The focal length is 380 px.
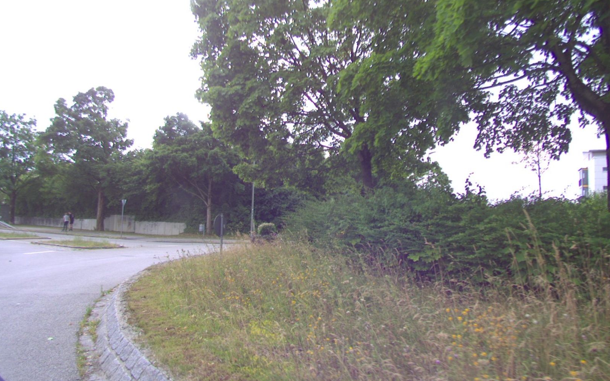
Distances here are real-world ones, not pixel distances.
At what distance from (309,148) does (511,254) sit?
36.7 feet

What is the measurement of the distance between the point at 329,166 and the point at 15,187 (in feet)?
175

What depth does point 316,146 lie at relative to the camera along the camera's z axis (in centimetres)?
1361

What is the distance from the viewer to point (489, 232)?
15.9ft

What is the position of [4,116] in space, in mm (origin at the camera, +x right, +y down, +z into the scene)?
(-36102, -8647, 44632)

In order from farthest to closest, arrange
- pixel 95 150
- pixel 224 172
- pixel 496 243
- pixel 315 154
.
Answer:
pixel 95 150
pixel 224 172
pixel 315 154
pixel 496 243

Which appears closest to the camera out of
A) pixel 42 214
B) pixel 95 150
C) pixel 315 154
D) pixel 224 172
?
pixel 315 154

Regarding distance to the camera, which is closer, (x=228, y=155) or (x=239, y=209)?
(x=228, y=155)

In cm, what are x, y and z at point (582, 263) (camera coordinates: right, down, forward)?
(309, 79, 431)

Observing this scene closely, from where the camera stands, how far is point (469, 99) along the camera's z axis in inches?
191

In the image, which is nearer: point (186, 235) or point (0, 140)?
point (186, 235)

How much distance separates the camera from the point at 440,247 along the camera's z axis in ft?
17.1

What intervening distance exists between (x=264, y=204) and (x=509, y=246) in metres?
27.2

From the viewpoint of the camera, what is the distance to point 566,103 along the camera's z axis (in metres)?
7.61

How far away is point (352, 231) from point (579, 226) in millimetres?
3214

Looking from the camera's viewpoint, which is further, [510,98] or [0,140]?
[0,140]

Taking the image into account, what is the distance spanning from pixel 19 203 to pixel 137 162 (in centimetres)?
2930

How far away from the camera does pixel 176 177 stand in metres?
30.1

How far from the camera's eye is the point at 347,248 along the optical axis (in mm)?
6454

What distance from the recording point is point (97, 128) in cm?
3266

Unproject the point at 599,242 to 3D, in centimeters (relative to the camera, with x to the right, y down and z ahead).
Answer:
(321, 56, 423)

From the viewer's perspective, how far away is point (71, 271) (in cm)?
975

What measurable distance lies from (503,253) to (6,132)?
5305cm
